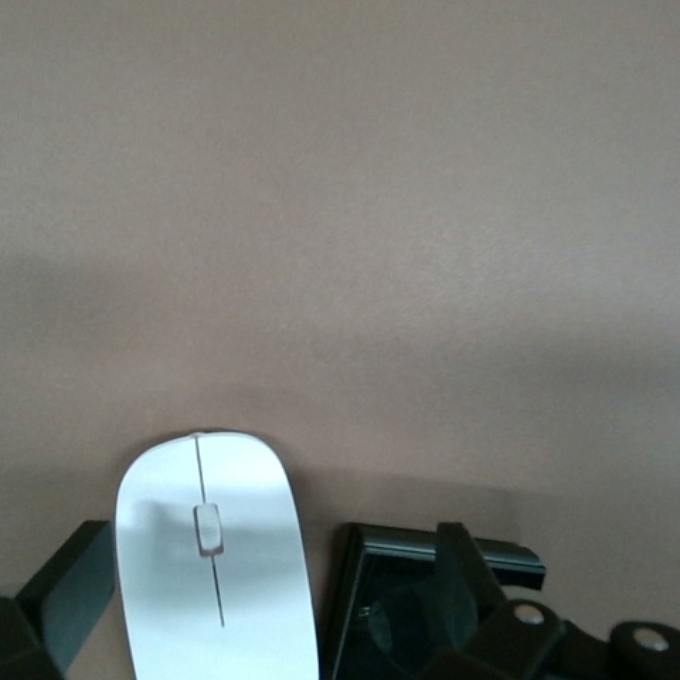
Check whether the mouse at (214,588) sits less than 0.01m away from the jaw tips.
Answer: no
